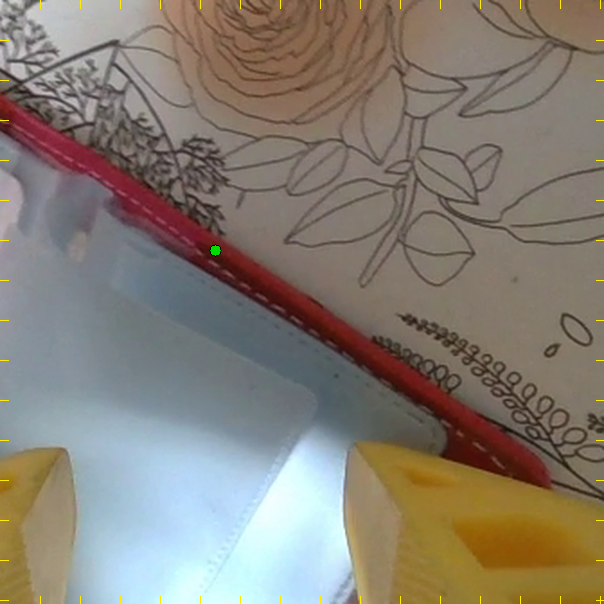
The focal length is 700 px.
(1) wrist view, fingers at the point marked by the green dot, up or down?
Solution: up
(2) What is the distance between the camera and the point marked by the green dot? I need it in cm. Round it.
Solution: 11
